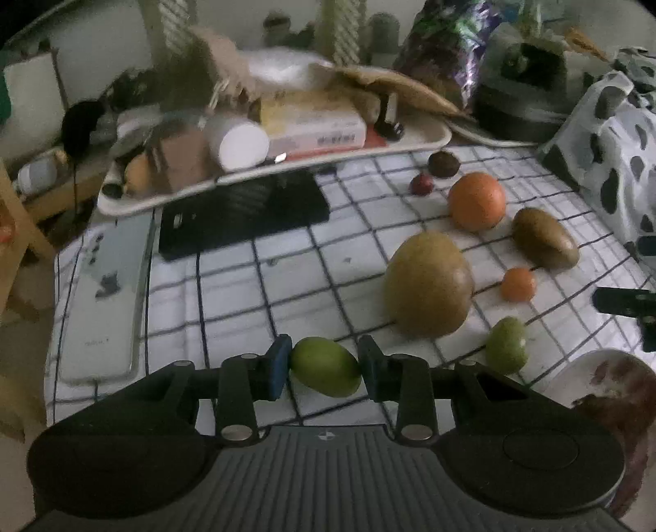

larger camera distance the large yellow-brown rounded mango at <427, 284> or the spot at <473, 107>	the spot at <473, 107>
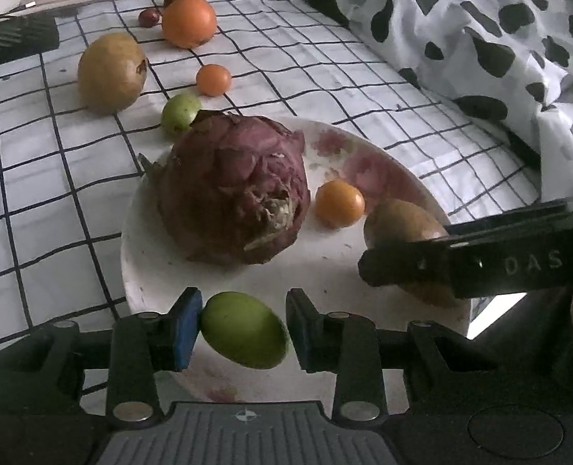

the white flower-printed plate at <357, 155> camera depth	26.6 centimetres
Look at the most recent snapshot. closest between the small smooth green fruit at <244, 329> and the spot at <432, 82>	the small smooth green fruit at <244, 329>
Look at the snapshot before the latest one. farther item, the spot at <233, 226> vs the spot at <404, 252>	the spot at <233, 226>
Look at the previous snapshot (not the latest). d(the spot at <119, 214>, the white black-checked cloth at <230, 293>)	15.9 centimetres
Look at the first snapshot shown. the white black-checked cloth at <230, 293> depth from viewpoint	20.9 centimetres
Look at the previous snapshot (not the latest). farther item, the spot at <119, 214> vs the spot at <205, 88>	the spot at <205, 88>
